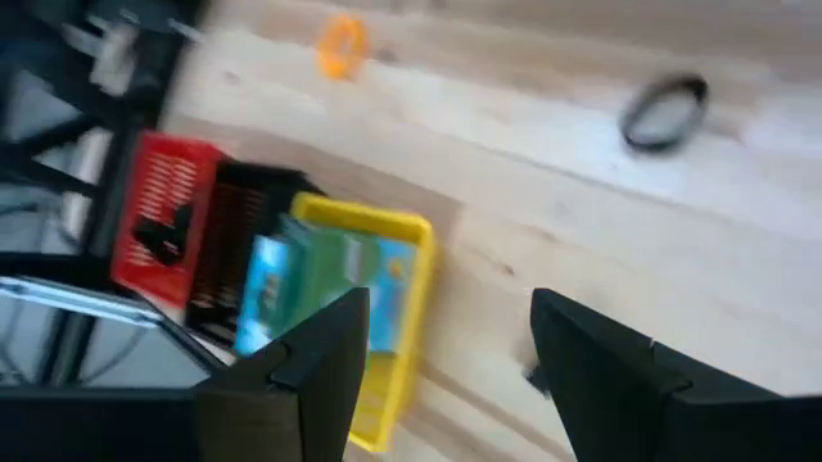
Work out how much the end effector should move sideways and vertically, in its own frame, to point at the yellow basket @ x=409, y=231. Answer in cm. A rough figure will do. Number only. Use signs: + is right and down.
-1, 4
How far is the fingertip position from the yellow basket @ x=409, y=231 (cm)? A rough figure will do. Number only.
17
